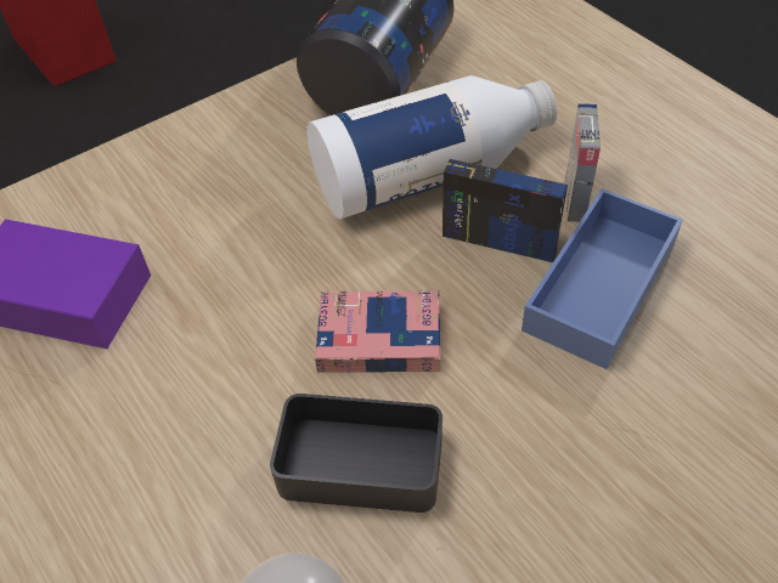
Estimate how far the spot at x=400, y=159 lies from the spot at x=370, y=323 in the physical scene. about 0.101 m
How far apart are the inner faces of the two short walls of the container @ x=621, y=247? about 0.100 m
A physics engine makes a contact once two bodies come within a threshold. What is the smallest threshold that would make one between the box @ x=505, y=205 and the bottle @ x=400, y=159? about 0.015 m
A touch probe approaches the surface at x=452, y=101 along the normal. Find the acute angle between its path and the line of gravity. about 12 degrees
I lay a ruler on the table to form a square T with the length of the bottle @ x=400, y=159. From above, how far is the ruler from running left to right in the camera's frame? about 70 degrees
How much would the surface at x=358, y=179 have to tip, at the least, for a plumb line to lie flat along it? about 24 degrees
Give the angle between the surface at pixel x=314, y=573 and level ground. about 37 degrees
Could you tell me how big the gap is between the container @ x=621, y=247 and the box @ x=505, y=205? about 0.006 m
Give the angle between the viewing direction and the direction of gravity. about 39 degrees
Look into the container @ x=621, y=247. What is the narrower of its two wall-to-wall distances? about 0.046 m
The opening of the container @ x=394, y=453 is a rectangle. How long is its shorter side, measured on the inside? about 0.042 m
